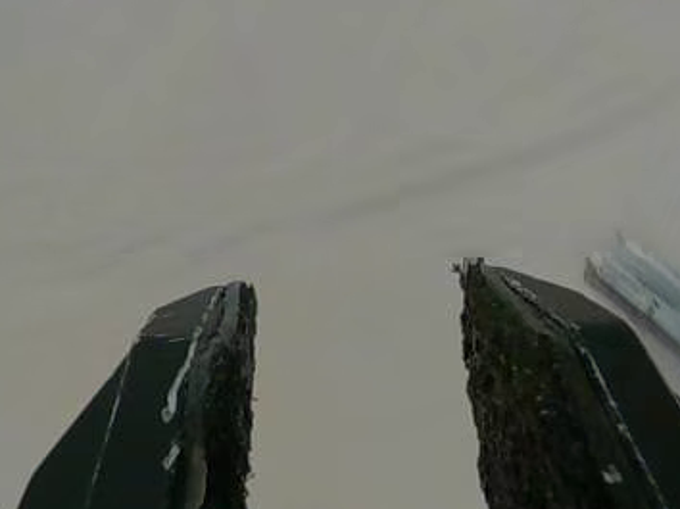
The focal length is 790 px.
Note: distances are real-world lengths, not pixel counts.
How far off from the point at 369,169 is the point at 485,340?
337mm

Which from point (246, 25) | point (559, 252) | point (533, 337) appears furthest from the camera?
point (246, 25)

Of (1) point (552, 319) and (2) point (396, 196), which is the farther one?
(2) point (396, 196)

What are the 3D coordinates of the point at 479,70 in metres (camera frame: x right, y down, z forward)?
(0.081, -0.108, 0.460)

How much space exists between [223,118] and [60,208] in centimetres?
11.0

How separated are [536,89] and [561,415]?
399 mm

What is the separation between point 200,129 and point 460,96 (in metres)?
0.15

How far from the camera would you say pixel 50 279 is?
415mm

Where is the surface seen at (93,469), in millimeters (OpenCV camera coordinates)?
(-21, 18, 65)

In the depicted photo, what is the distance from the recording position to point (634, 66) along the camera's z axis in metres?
0.45

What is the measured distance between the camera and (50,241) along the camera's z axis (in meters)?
0.43

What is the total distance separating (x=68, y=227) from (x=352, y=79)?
0.618 feet

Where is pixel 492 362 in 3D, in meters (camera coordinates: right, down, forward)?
(0.018, 0.013, 0.093)

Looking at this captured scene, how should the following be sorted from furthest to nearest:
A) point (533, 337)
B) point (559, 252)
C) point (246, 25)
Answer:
point (246, 25) → point (559, 252) → point (533, 337)

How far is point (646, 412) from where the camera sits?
0.227 ft

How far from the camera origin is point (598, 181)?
404 mm

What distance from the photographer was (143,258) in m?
0.41

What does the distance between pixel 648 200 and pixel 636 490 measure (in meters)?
0.36

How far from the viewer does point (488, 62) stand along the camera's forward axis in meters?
0.46

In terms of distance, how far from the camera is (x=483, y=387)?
0.10 m

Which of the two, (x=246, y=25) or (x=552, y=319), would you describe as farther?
(x=246, y=25)

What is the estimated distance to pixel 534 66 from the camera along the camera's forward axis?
1.498ft
